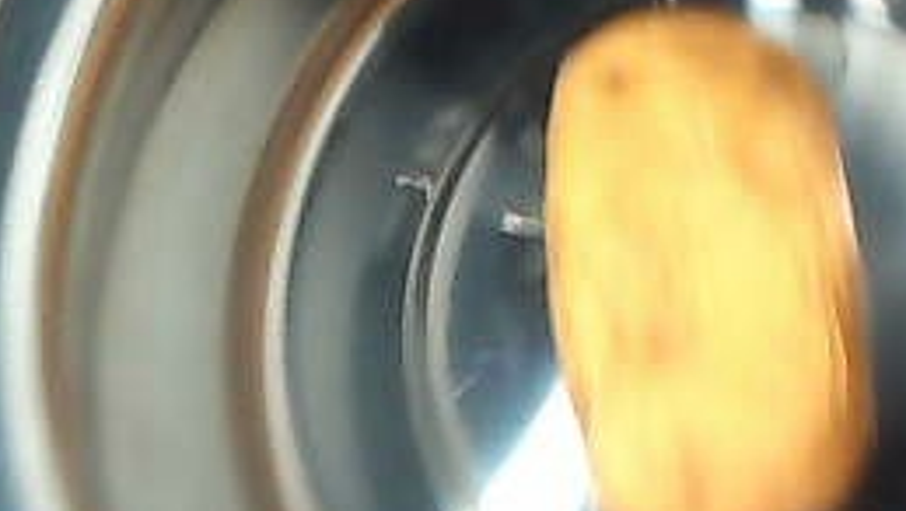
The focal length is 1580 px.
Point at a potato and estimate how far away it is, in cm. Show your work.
Pixel: (704, 274)
Edge pixels: (550, 309), (858, 263)
Size in the image = √((858 − 550)² + (309 − 263)²) = 311 px
Real size ≈ 5.0 cm
Distance = focal length × real size ÷ size in the image = 1580 × 5.0 ÷ 311 = 25.4 cm
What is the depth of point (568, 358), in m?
0.255
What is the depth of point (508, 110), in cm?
31.8
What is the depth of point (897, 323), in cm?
31.1
